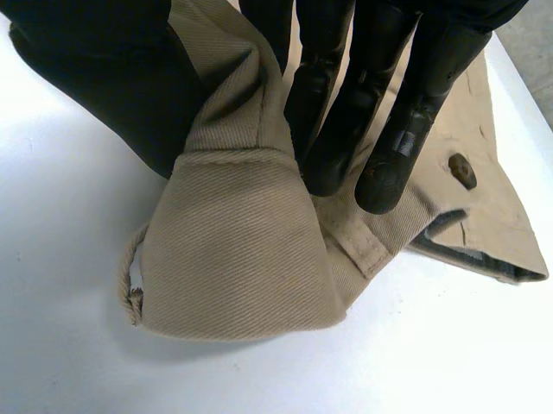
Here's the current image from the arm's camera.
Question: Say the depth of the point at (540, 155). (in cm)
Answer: Roughly 49.0 centimeters.

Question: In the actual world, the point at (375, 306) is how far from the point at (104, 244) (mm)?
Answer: I get 133 millimeters.

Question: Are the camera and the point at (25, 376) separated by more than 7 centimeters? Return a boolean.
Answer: true

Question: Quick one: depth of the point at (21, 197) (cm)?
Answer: Around 11.3 centimeters.

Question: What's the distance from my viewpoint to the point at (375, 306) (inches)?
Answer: That's 7.0 inches.

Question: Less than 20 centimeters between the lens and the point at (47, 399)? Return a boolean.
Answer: true

